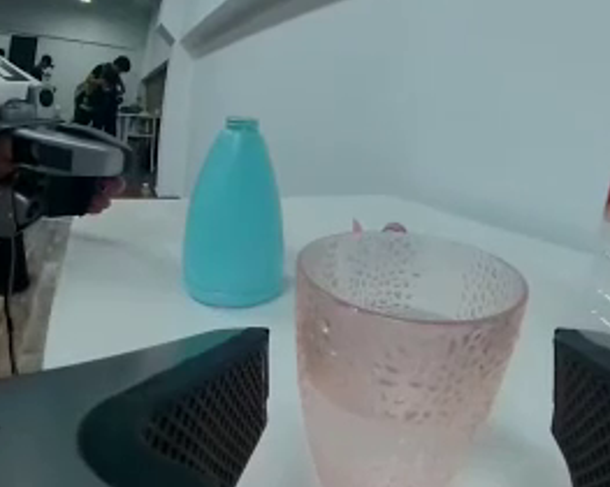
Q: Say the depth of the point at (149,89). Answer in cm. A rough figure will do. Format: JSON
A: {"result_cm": 448}
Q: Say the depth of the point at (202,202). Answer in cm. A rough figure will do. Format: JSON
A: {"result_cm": 27}
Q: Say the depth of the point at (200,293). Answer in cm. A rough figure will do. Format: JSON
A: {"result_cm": 28}
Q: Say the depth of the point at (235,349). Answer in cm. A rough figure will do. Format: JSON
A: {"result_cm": 9}
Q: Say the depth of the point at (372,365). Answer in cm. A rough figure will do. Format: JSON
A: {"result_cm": 9}
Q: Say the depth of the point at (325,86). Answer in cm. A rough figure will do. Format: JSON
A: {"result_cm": 111}
